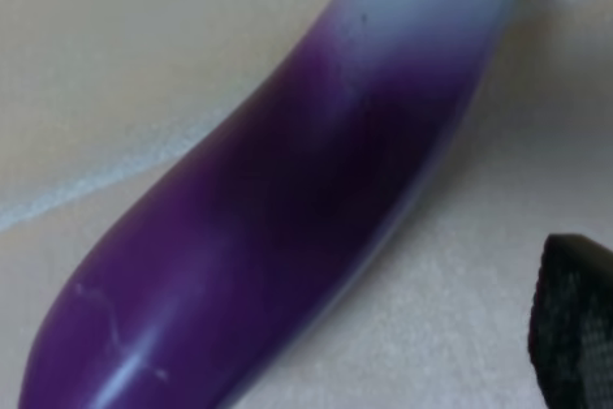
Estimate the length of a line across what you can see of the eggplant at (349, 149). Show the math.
True span ≈ 4.0 cm
Opposite edges: (264, 81), (411, 198)
Apparent span = √((411 - 264)² + (198 - 81)²) = 188 px
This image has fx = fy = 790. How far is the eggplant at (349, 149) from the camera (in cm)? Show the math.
Distance from the camera = focal length · true span / apparent span = 790 · 4.0 / 188 = 16.8 cm
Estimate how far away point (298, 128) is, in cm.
16.5
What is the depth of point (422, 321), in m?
0.211
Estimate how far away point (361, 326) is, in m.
0.215
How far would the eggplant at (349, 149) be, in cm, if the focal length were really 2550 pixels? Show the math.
Distance from the camera = focal length · true span / apparent span = 2550 · 4.0 / 188 = 54.3 cm
